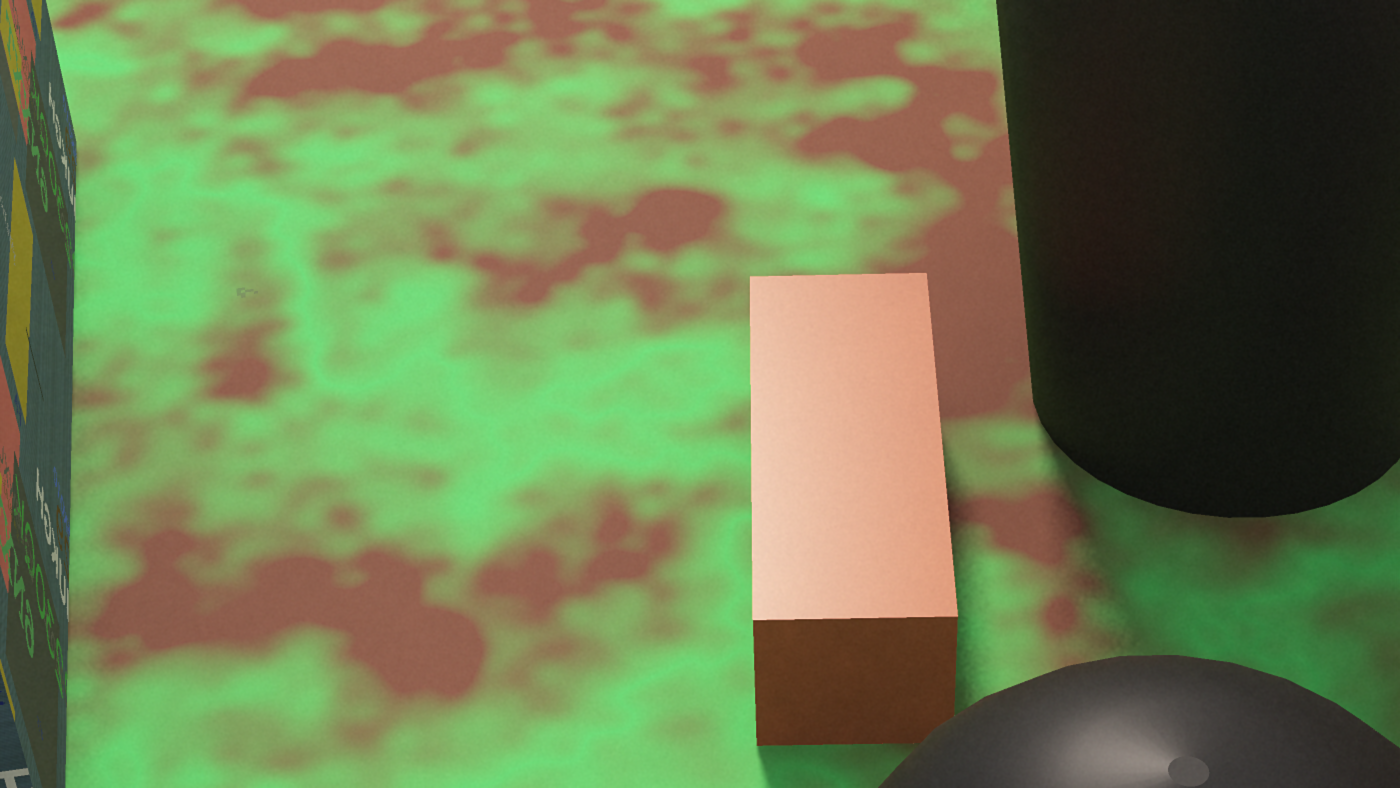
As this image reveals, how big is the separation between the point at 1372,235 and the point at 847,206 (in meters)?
0.11

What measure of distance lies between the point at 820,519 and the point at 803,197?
0.319 feet

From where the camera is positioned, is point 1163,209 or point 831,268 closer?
point 1163,209

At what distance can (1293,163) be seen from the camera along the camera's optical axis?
0.31m

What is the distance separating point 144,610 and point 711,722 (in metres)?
0.07

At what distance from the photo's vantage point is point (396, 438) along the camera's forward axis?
0.37 meters

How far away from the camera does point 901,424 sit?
33.8 centimetres

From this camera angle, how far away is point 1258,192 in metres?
0.31

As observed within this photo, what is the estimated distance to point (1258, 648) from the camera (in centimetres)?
33.6

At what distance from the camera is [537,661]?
33.8 centimetres

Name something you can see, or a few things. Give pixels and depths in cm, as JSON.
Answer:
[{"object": "block", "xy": [848, 513], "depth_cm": 32.6}]

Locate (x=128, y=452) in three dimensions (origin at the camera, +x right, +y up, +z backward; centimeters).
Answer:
(-7.7, -0.8, -37.1)

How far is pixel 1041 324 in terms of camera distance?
35.4 centimetres

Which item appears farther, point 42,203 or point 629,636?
point 42,203

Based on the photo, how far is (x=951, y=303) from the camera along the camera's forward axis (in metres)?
0.39

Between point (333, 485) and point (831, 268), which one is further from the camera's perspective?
point (831, 268)

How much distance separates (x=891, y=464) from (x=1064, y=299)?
0.106ft

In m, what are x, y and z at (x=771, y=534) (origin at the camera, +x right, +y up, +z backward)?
(0.008, -0.017, -0.324)
